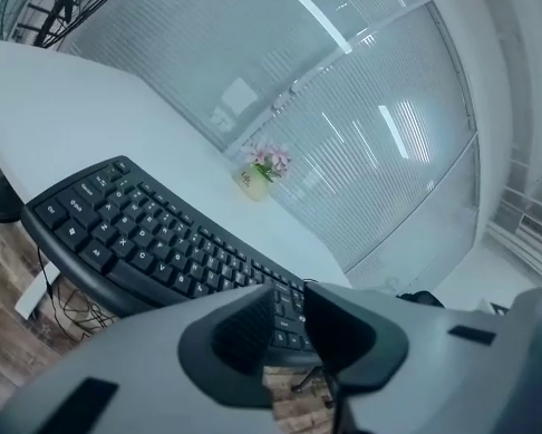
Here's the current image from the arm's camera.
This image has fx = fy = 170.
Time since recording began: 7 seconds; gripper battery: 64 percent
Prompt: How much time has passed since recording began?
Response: 7 seconds

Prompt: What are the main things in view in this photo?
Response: A black keyboard, a white table, a pot of pink flowers, glass panels with blinds, cables, a wood-look floor and the gripper's fingers.

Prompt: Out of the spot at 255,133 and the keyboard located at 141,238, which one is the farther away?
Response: The spot at 255,133.

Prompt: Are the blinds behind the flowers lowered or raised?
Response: Lowered.

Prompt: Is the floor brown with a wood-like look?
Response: Yes, it is.

